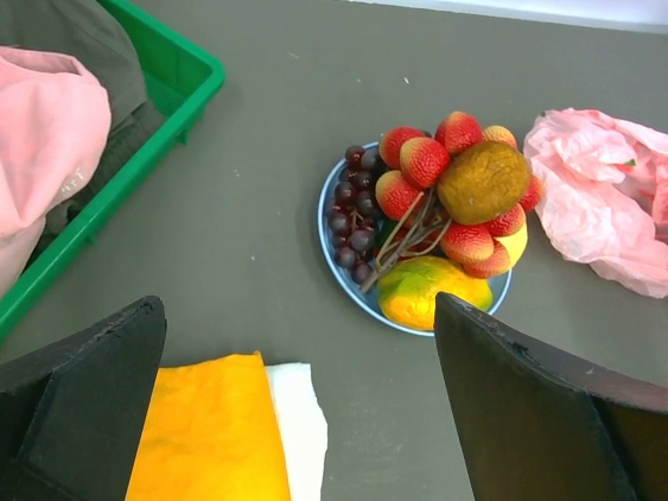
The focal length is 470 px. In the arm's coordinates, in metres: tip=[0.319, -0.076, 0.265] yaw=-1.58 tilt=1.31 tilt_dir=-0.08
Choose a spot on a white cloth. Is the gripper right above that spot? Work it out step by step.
White cloth: pixel (303, 424)
Where the gripper would land: (228, 389)
Offset right in the picture ~ 0.058 m
Offset up in the picture ~ -0.021 m
Picture right, in the arm's axes = (cos(yaw), sin(yaw)) = (cos(-1.58), sin(-1.58)) = (-0.009, -1.000)
Picture up, in the arm's axes = (-sin(yaw), cos(yaw)) = (1.000, -0.009)
Move = offset right * picture right + offset up * picture up = 0.058 * (-0.009, -1.000) + (-0.021) * (1.000, -0.009) = (-0.022, -0.058) m
Goal = tip + move = (0.319, -0.076) + (-0.022, -0.058) = (0.297, -0.134) m
Distance to move = sqrt((-0.022)**2 + (-0.058)**2) = 0.062 m
Lined up (within 0.02 m)? 0.062 >= 0.02, so no
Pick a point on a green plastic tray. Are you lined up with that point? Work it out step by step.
Green plastic tray: pixel (184, 76)
Where the gripper would land: (228, 389)
Offset right in the picture ~ -0.058 m
Offset up in the picture ~ 0.278 m
Picture right, in the arm's axes = (cos(yaw), sin(yaw)) = (cos(-1.58), sin(-1.58)) = (-0.009, -1.000)
Picture up, in the arm's axes = (-sin(yaw), cos(yaw)) = (1.000, -0.009)
Move = offset right * picture right + offset up * picture up = -0.058 * (-0.009, -1.000) + 0.278 * (1.000, -0.009) = (0.279, 0.055) m
Goal = tip + move = (0.319, -0.076) + (0.279, 0.055) = (0.598, -0.021) m
Distance to move = sqrt(0.279**2 + 0.055**2) = 0.284 m
Lined up (within 0.02 m)? 0.284 >= 0.02, so no
